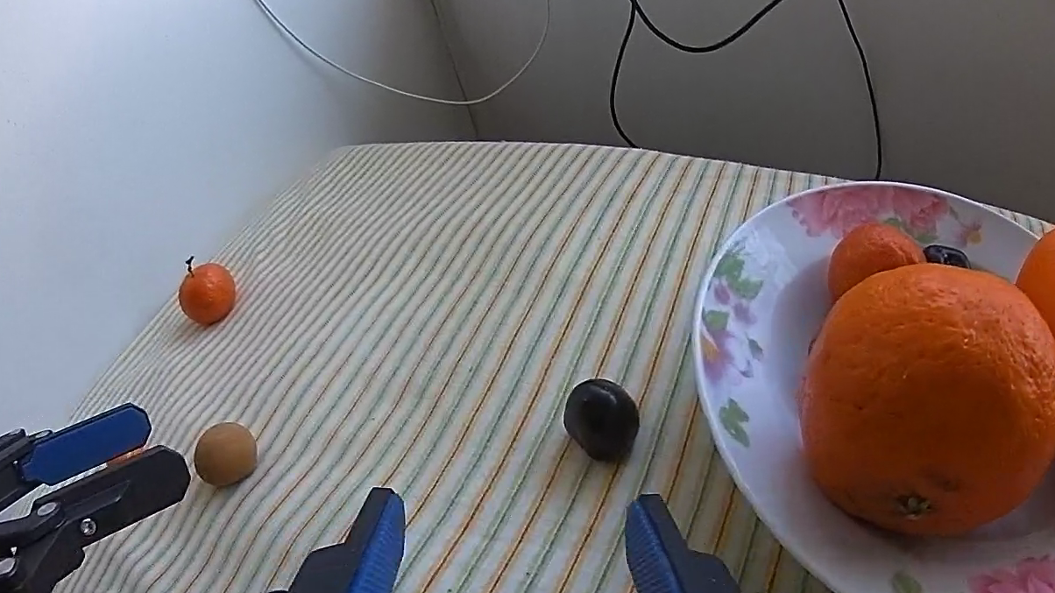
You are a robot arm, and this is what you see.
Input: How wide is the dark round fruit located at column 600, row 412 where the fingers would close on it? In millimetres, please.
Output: roughly 26 millimetres
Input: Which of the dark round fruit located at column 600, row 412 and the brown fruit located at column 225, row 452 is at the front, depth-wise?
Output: The closer one is the dark round fruit.
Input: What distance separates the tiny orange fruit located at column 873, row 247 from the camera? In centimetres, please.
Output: It's roughly 14.4 centimetres from the lens.
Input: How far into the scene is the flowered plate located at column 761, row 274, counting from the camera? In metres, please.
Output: Roughly 0.170 metres.
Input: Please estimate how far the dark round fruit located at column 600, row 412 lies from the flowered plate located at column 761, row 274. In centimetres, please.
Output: Best guess: 7.5 centimetres.
